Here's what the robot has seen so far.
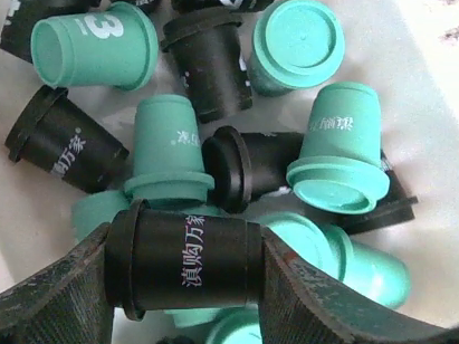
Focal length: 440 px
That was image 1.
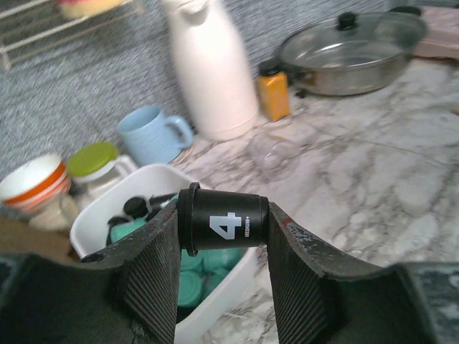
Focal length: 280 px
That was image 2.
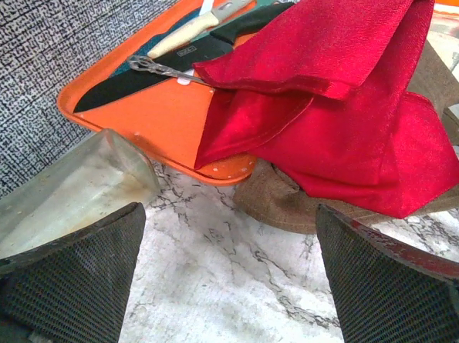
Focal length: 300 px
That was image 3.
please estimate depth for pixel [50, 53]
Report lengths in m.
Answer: Pixel [50, 53] sits about 0.285 metres away.
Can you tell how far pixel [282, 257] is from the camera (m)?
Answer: Somewhere near 0.223 metres.
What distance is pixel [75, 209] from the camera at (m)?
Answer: It's 0.242 metres away.
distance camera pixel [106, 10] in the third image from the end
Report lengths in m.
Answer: 0.170 metres from the camera.
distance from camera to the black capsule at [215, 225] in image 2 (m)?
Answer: 0.131 metres or so.
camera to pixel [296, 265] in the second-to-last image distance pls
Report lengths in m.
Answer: About 0.084 metres from the camera.
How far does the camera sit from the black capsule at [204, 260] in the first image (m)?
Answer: The camera is 0.123 metres from the black capsule at [204, 260] in the first image.
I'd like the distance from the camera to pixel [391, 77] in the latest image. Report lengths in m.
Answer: 0.158 metres or so.
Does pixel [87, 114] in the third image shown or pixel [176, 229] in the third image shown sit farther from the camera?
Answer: Pixel [87, 114] in the third image shown, it's more distant.
